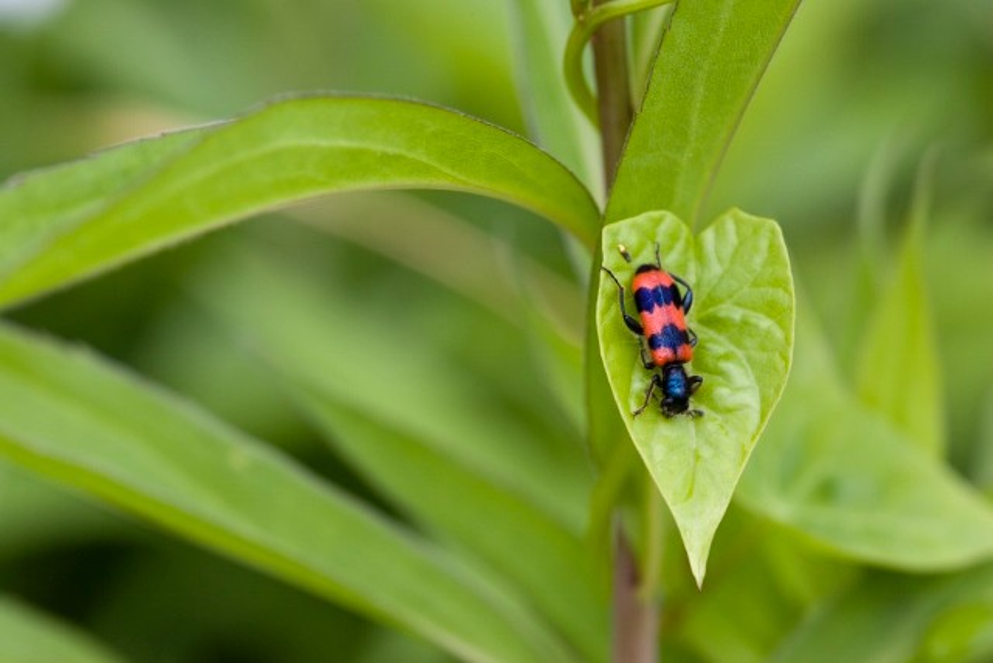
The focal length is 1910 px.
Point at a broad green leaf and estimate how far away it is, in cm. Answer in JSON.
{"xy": [720, 356], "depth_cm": 16.6}
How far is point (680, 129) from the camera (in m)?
0.17
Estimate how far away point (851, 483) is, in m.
0.22
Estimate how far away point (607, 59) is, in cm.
18.4
